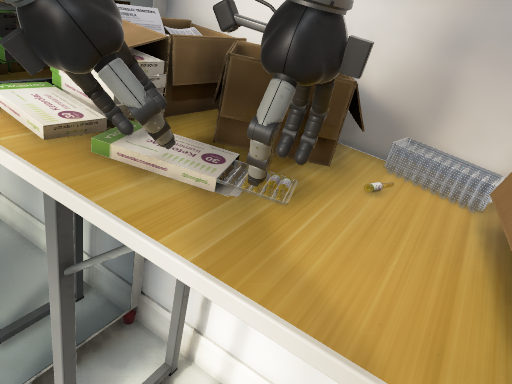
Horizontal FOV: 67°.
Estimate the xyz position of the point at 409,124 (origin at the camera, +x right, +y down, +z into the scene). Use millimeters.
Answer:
(227, -100, 571)

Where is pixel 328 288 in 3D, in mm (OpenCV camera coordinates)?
(57, 76, 303)

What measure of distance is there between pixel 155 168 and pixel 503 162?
1.497 feet

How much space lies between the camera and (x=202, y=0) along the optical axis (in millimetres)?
687

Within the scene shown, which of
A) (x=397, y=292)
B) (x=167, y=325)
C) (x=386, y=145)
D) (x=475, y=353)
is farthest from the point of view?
(x=167, y=325)

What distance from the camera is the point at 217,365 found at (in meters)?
0.970

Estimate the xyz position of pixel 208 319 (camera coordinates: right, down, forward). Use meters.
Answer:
(-0.117, 0.314, 0.954)

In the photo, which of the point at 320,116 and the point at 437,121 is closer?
the point at 320,116

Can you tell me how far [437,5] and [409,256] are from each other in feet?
1.144

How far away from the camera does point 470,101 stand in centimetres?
52.2

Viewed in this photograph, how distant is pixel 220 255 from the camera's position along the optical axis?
1.021 feet

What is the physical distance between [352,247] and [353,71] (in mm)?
159

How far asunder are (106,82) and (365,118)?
1.339 feet

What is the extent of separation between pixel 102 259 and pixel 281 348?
1.756 ft

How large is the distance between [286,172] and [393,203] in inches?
5.27

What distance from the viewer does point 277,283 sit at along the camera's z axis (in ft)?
0.971

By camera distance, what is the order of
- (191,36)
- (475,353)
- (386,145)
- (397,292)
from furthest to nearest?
(386,145) > (191,36) > (397,292) > (475,353)

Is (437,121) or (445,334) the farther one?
(437,121)

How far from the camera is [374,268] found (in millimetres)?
340

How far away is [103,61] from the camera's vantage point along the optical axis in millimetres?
312

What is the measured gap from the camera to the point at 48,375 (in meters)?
0.910

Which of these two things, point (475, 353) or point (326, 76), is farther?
point (326, 76)

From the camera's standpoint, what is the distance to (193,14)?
70.6 centimetres
